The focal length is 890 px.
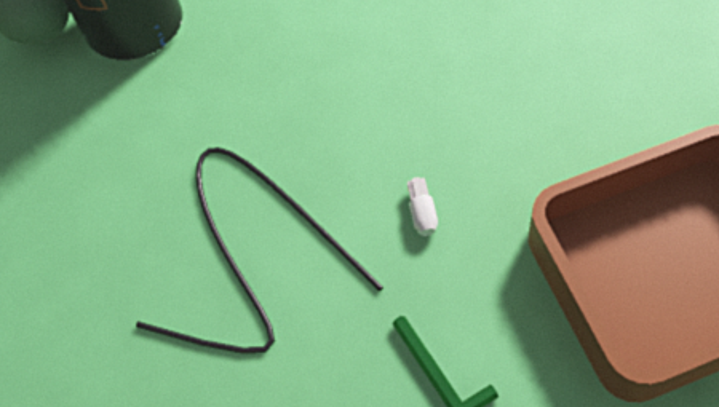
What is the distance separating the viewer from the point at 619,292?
531mm

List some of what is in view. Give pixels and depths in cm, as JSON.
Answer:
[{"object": "hex key", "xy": [440, 379], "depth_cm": 51.0}]

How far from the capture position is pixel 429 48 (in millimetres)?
642

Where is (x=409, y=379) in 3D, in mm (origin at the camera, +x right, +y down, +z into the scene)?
(30, 104, 520)

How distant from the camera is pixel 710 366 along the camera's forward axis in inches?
19.05

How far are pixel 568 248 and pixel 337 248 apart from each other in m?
0.145

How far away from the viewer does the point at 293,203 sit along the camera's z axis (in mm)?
583

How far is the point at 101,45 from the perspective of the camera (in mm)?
646

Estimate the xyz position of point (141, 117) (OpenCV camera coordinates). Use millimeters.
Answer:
(-152, -60, 634)

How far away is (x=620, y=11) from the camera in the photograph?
0.644m

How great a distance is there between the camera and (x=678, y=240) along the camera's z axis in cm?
54.5

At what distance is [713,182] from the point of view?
0.563 metres
